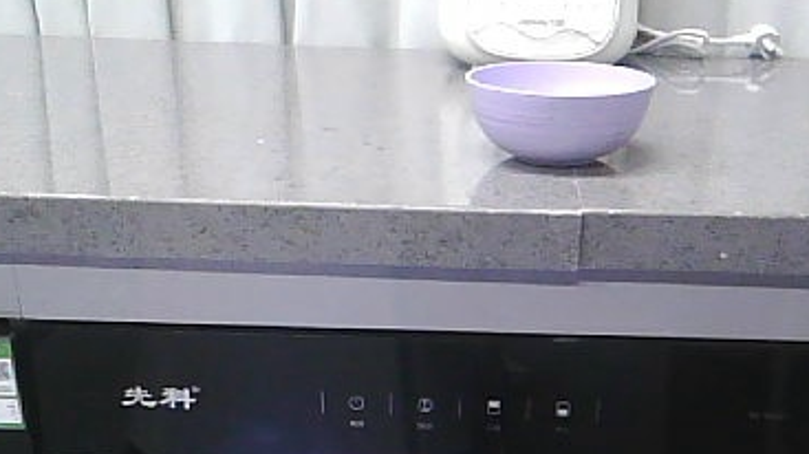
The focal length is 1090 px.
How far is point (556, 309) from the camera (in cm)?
72.1
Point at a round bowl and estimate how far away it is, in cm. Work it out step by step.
Position in the image: (561, 113)
Opposite edges: (475, 114), (644, 114)
Size in the image = 644 − 475 = 169 px
Real size ≈ 11.7 cm
Distance = focal length × real size ÷ size in the image = 1090 × 11.7 ÷ 169 = 75.5 cm
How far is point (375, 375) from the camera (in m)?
0.749
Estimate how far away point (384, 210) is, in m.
0.687
